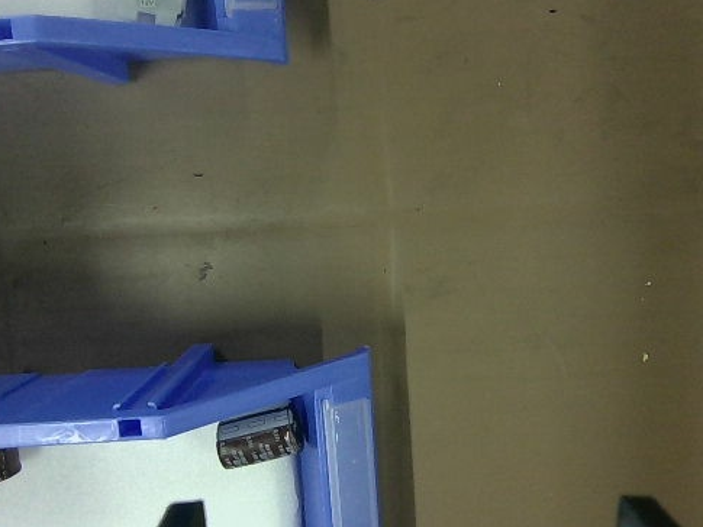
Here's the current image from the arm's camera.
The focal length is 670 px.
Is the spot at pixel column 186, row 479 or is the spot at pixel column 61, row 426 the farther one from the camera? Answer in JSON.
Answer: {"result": "spot at pixel column 186, row 479"}
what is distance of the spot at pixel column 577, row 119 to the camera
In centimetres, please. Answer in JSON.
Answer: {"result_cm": 40.2}
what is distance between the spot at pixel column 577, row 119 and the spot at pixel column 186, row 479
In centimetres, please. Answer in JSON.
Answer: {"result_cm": 33.1}
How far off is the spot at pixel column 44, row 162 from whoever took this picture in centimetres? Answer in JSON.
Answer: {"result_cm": 41.7}
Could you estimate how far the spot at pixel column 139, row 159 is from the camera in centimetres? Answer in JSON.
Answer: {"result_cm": 41.4}
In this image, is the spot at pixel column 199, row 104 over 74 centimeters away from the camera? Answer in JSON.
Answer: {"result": false}
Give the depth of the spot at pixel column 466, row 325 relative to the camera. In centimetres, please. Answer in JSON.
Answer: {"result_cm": 42.4}
